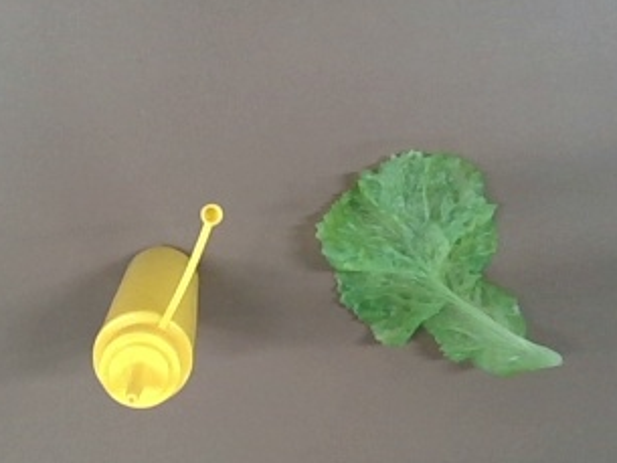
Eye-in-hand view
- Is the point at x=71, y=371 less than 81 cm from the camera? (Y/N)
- Y
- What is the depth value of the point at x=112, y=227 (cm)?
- about 49.0 cm
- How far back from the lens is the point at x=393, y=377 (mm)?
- about 537 mm
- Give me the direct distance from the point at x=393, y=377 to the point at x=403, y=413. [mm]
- about 28 mm
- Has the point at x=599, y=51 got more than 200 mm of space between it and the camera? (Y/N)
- Y
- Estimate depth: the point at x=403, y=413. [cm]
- about 54.3 cm
